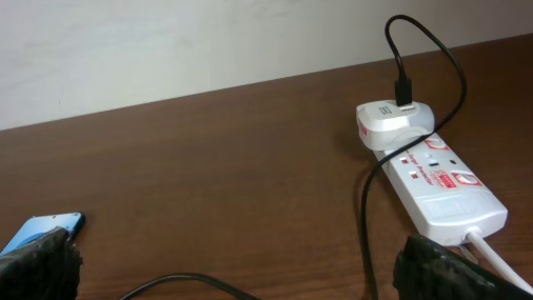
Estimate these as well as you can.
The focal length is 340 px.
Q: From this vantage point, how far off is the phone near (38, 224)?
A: 37.7 centimeters
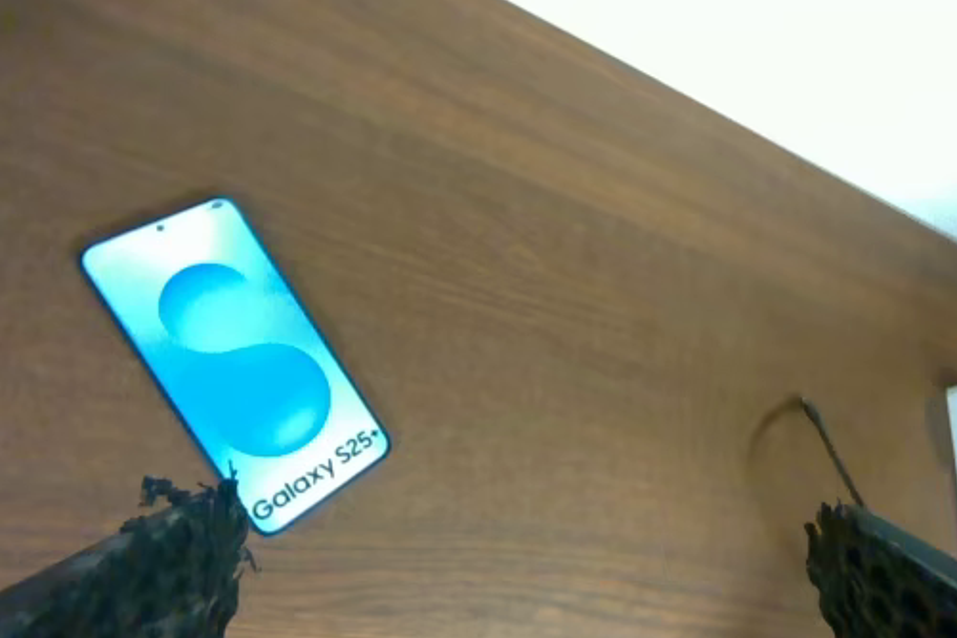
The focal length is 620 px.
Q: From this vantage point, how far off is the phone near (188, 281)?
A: 29.9 centimeters
